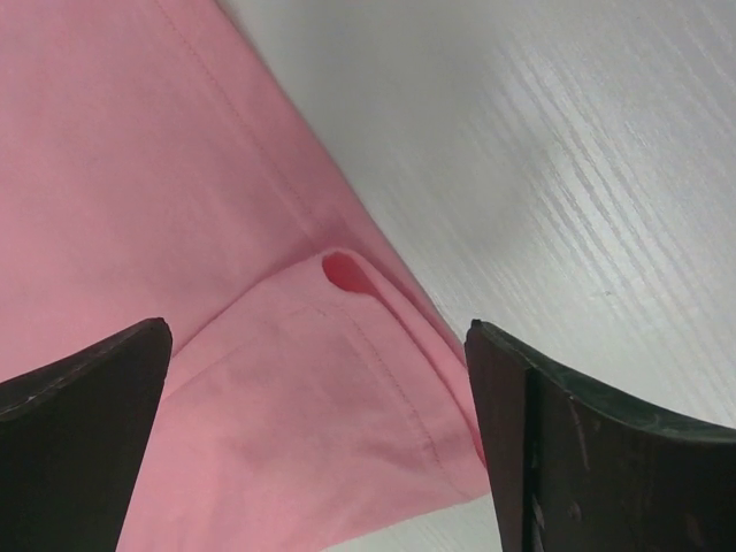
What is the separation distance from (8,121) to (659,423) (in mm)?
239

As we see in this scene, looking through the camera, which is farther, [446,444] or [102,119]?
[446,444]

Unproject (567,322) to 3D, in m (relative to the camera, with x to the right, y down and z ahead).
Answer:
(0.071, 0.017, 0.182)

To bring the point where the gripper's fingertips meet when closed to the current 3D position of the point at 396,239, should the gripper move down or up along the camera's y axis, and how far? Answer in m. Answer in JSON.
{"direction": "up", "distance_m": 0.030}

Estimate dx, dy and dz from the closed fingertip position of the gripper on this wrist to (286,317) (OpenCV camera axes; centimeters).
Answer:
(-1.6, 0.0, 5.2)

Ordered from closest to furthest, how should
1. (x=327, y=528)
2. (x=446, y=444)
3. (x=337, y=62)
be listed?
(x=337, y=62), (x=446, y=444), (x=327, y=528)

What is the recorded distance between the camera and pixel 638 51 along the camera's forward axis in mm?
150

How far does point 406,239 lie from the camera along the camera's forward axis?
18.1cm

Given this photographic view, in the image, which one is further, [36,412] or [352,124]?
[352,124]

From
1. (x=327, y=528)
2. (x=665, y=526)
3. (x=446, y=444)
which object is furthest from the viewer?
(x=327, y=528)

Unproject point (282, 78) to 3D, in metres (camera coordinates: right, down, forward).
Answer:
(-0.030, -0.068, 0.168)

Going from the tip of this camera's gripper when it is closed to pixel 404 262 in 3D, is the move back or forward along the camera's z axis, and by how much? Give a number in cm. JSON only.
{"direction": "forward", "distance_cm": 3.6}

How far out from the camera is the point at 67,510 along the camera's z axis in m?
0.09

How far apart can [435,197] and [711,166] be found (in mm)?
83

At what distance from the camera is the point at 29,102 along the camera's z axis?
186 mm

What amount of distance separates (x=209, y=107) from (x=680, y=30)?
150 mm

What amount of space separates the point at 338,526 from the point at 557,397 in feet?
0.60

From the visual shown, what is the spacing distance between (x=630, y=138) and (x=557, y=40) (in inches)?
1.49

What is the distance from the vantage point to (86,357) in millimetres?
105

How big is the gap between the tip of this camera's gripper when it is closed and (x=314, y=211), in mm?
54

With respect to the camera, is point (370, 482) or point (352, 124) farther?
point (370, 482)

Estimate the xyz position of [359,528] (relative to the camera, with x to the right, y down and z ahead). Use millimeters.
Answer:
(-5, 120, 234)

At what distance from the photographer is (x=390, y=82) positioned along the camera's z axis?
16.3 centimetres

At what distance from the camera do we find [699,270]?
0.17 meters

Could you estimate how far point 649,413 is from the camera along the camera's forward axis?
0.08 meters

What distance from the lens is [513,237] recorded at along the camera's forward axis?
0.573 feet
